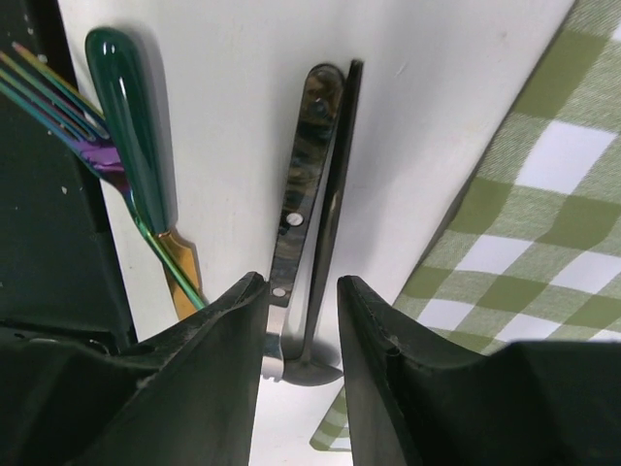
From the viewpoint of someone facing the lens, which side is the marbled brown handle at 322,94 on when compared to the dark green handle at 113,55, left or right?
left
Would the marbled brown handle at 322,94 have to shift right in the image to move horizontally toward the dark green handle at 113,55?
no
